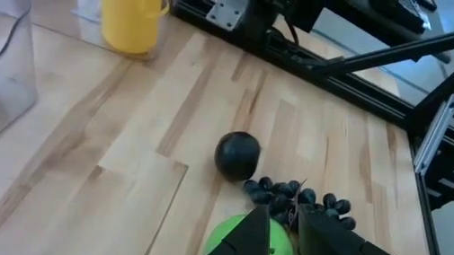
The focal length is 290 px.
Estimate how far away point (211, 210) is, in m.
0.325
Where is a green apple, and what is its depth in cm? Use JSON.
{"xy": [280, 242], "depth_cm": 25.3}
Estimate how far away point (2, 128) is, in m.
0.286
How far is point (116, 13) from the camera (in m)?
0.359
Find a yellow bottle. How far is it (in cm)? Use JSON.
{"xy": [129, 16], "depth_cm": 36.0}
